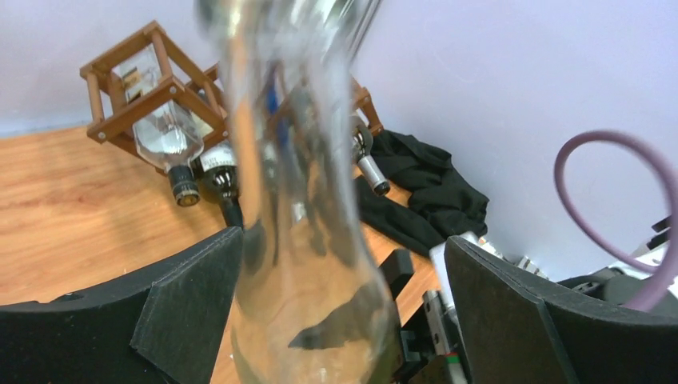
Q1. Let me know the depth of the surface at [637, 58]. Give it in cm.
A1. 61.6 centimeters

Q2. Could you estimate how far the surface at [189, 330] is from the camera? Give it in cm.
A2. 10.0 centimeters

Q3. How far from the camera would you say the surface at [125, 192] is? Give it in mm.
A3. 551 millimeters

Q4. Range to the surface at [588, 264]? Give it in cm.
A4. 78.5 centimeters

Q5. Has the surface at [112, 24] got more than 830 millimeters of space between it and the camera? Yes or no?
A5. no

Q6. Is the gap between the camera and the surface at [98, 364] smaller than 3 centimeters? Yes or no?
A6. no

